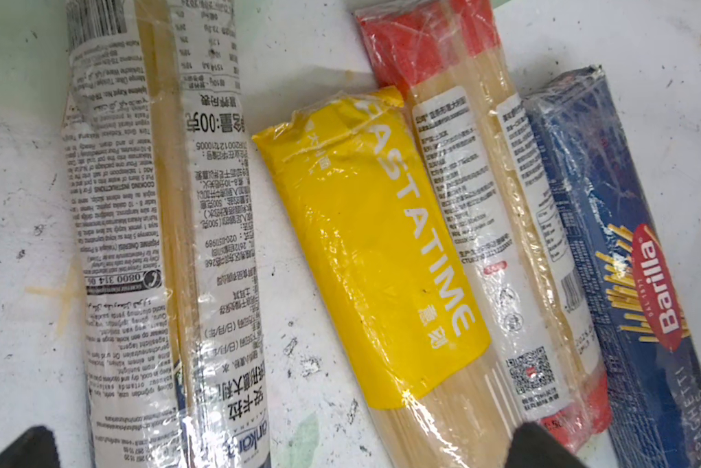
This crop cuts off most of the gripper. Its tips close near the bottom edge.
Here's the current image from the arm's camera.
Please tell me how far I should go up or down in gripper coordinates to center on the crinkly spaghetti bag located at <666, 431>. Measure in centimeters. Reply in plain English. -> The TCP, moving up or down in the end effector's frame to center on the crinkly spaghetti bag located at <666, 431>, needs to go 18.3 centimetres down.
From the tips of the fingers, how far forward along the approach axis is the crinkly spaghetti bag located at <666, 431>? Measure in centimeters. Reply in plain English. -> Along the tool axis, the crinkly spaghetti bag located at <666, 431> sits beyond the tool tip by 14.3 centimetres.
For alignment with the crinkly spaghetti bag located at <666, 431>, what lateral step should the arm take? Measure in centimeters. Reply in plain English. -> To be in line with the crinkly spaghetti bag located at <666, 431>, the fingertips should slide 25.5 centimetres to the right.
